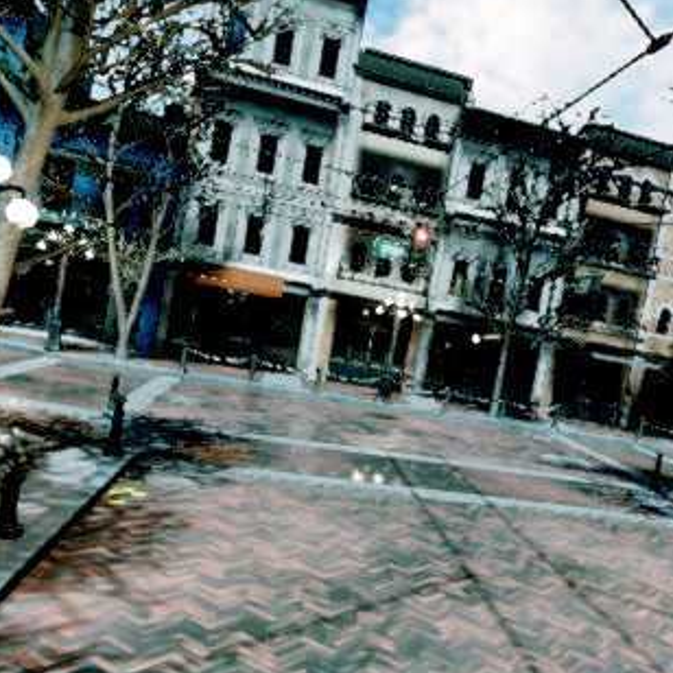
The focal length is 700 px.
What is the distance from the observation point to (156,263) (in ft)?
77.0

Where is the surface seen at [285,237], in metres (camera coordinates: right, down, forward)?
(-1.64, -3.55, 27.11)

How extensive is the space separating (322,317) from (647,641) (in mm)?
21008

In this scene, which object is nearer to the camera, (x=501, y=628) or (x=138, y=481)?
(x=501, y=628)

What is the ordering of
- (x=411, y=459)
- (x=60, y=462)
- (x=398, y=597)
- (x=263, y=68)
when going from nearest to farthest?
(x=398, y=597) → (x=263, y=68) → (x=60, y=462) → (x=411, y=459)

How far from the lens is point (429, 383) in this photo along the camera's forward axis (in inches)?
1061

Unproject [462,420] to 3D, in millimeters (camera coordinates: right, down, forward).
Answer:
(4223, 2812, 22771)

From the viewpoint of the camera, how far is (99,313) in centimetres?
2723

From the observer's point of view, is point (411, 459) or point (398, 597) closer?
point (398, 597)

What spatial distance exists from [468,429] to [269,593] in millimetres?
14818

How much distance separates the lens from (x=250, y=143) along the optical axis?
27.2 meters

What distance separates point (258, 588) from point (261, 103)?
75.1 feet

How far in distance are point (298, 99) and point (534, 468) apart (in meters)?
16.9

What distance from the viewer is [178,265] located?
2667 cm

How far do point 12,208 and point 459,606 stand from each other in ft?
18.2

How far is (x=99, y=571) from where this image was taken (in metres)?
6.92

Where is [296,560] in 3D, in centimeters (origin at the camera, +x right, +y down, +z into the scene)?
(-41, 248, 776)

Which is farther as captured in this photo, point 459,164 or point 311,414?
point 459,164

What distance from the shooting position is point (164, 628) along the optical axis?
587 centimetres

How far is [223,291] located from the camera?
2812 cm

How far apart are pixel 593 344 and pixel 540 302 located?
114 inches

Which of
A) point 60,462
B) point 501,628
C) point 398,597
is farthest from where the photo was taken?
point 60,462

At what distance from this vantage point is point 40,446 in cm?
1091
